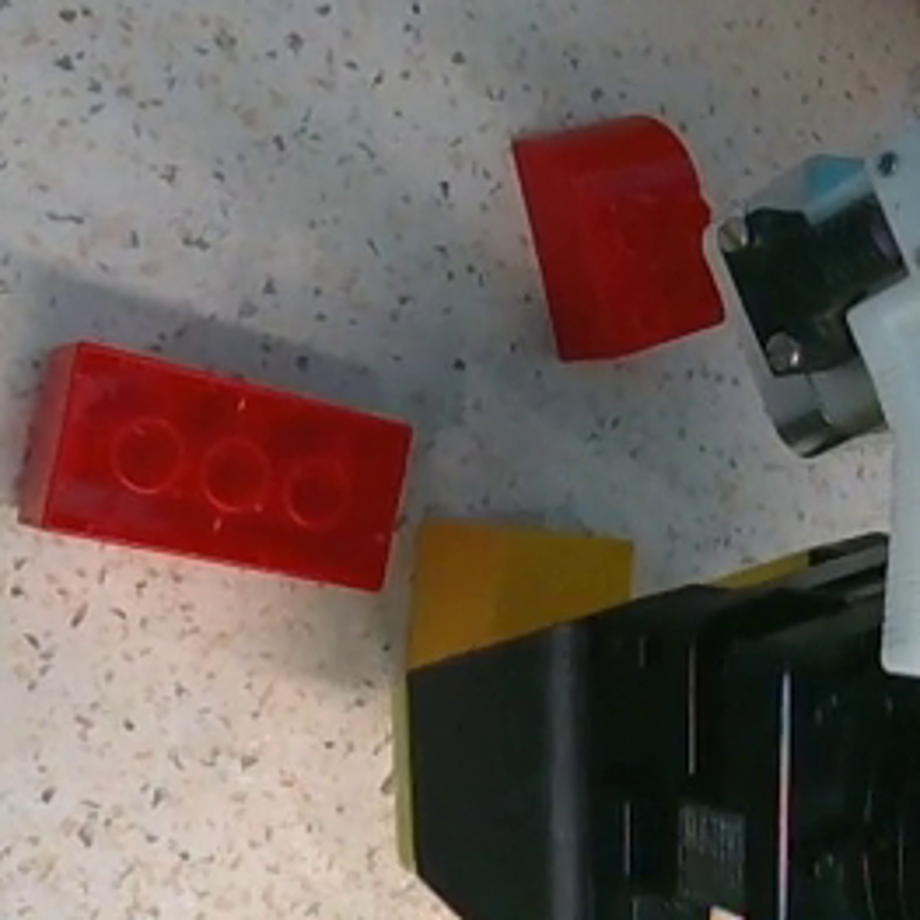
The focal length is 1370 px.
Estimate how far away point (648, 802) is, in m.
0.202
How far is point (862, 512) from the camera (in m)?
0.344
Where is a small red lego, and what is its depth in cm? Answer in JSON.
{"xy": [610, 236], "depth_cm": 27.5}
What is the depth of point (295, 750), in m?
0.271
